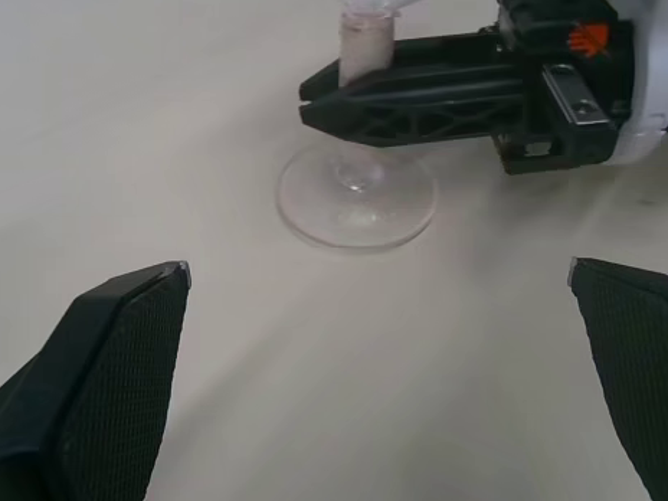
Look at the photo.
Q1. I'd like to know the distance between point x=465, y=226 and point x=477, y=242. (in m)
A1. 0.01 meters

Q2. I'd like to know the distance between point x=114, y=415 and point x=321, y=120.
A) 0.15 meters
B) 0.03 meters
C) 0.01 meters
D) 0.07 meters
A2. A) 0.15 meters

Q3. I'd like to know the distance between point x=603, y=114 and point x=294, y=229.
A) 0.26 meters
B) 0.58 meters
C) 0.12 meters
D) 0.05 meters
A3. C) 0.12 meters

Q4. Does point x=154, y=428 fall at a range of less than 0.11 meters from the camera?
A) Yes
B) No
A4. A) Yes

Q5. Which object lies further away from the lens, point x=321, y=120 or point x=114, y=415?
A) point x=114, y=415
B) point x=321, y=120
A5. B) point x=321, y=120

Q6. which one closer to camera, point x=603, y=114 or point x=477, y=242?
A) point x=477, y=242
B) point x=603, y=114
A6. B) point x=603, y=114

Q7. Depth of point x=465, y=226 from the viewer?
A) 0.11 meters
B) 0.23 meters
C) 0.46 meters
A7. B) 0.23 meters

